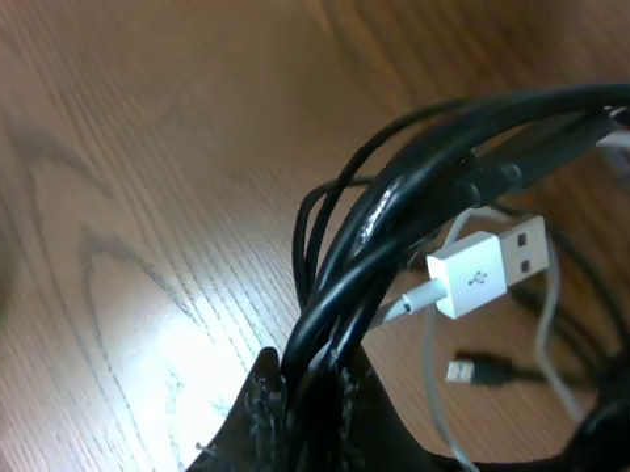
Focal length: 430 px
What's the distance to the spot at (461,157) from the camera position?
~8.9 centimetres
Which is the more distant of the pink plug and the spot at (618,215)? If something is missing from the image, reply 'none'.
none
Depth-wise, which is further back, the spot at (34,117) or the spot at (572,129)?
the spot at (34,117)
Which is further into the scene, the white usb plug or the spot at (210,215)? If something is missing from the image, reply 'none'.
the spot at (210,215)
